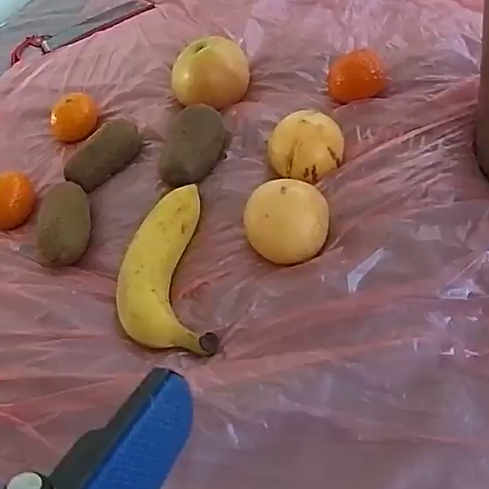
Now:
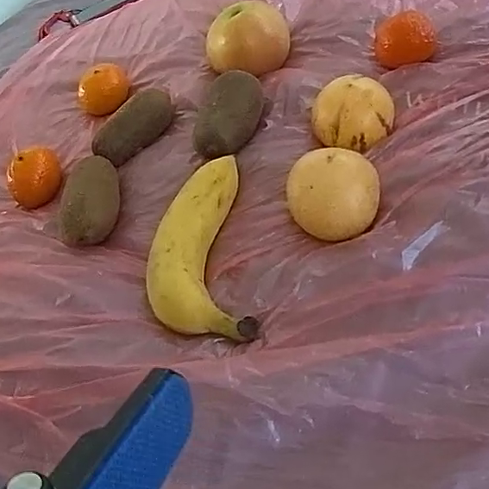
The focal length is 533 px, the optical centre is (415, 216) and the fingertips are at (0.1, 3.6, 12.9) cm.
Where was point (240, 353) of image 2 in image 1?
[202, 365]
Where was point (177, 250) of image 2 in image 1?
[145, 271]
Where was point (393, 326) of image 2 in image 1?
[340, 341]
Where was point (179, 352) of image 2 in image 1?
[148, 364]
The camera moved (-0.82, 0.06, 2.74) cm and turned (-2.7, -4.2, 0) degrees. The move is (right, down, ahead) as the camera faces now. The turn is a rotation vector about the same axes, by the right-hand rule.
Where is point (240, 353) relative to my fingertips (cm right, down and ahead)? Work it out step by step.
Match in image 1: (202, 365)
Lens distortion: too large to triangulate
Estimated depth: about 23.2 cm
Right of the camera: about -8.1 cm
Down from the camera: about 6.4 cm
From the fingertips = (right, down, depth) - fingertips = (-8.1, 6.4, 23.2) - (0.1, 3.6, 12.9) = (-8.2, 2.8, 10.3) cm
Between the fingers? no
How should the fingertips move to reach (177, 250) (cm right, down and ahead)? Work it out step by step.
Match in image 1: (145, 271)
Lens distortion: too large to triangulate
Estimated depth: about 25.4 cm
Right of the camera: about -12.2 cm
Down from the camera: about 1.7 cm
From the fingertips = (right, down, depth) - fingertips = (-12.2, 1.7, 25.4) - (0.1, 3.6, 12.9) = (-12.3, -1.9, 12.5) cm
Between the fingers? no
